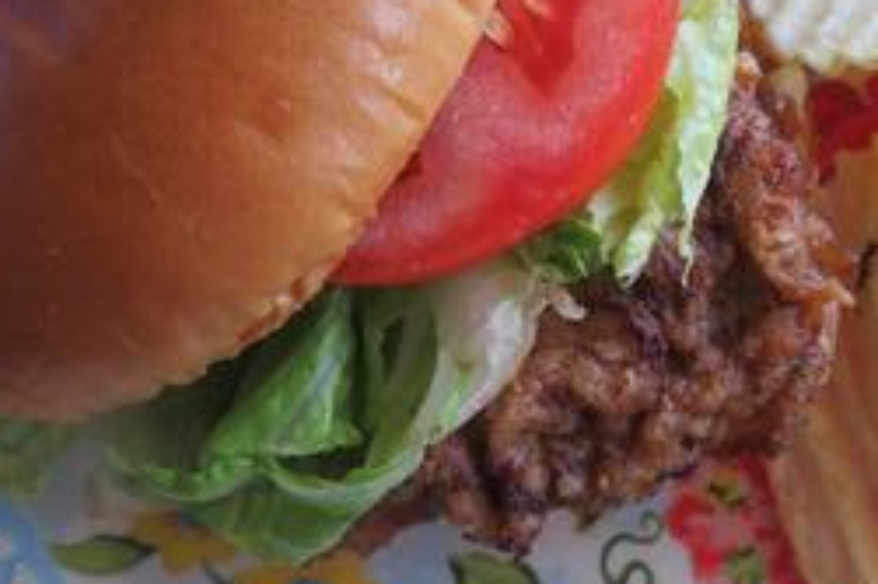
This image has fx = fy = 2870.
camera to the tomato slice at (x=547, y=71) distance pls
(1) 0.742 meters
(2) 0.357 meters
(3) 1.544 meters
2
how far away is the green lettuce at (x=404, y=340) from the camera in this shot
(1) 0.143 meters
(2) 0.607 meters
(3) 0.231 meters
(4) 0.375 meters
4
